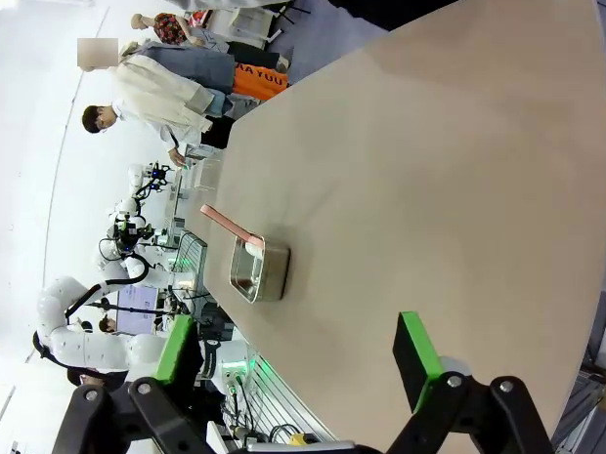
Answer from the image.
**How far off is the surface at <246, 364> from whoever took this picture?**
~106.9 cm

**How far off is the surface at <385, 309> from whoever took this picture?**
~40.5 cm

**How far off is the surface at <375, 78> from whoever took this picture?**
~49.9 cm

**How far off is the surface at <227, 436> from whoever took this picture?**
~116.9 cm

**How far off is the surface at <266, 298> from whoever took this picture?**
~62.6 cm

